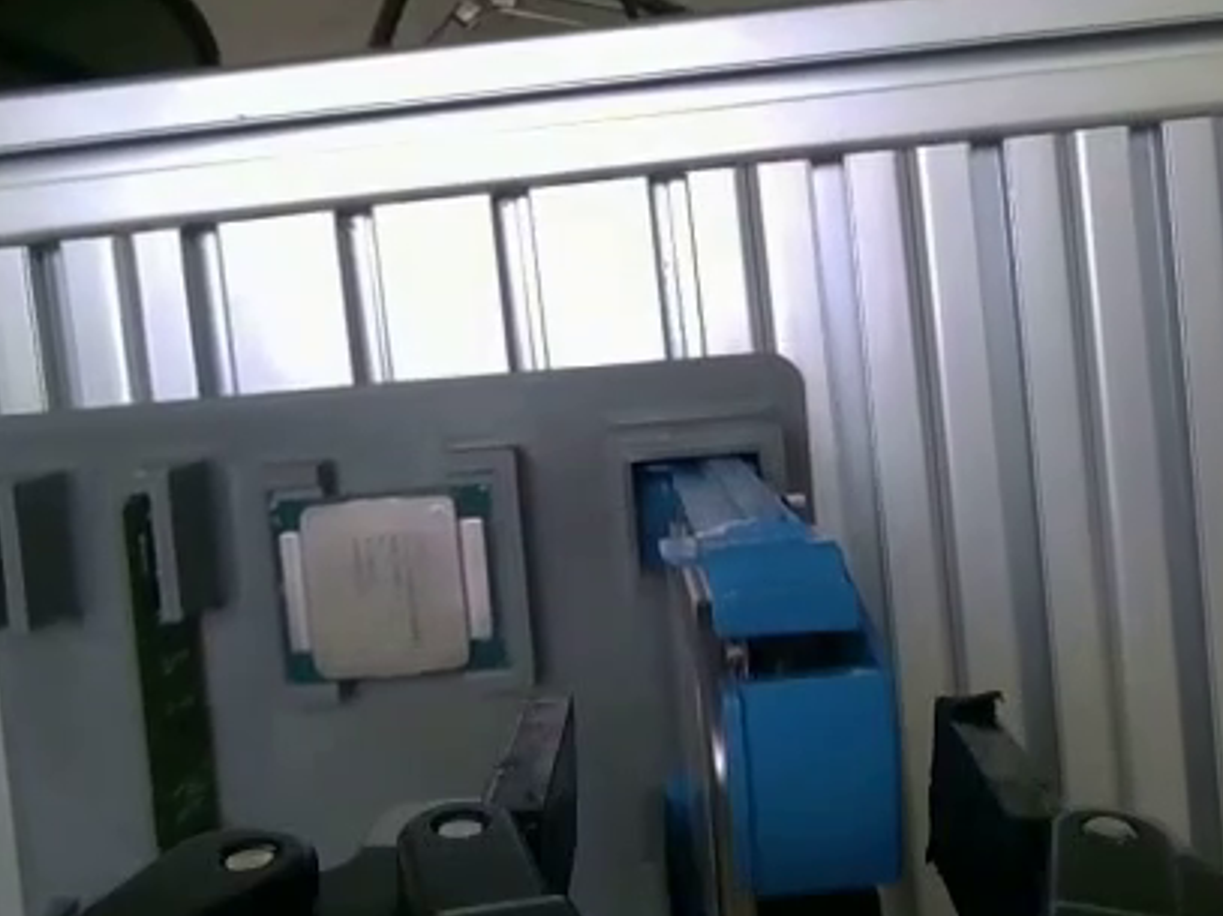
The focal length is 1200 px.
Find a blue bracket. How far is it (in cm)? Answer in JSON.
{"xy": [812, 734], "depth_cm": 14.0}
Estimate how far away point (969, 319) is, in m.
0.297
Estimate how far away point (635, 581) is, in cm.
28.9
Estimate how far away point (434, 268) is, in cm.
29.6
